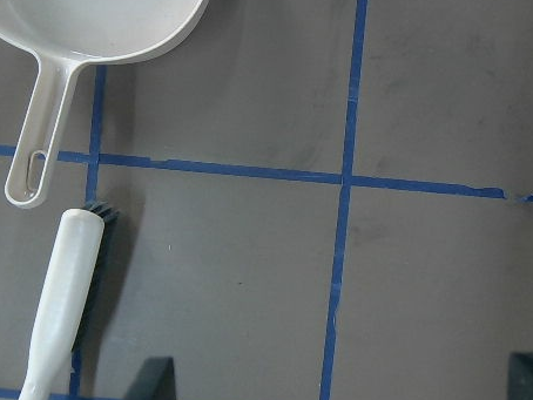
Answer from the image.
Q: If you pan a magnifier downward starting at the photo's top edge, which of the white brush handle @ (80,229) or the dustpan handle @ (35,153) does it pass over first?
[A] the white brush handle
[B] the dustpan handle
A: [B] the dustpan handle
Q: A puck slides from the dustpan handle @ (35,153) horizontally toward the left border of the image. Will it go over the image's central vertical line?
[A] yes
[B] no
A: [B] no
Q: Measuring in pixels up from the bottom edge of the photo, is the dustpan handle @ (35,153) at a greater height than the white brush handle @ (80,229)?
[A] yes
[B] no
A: [A] yes
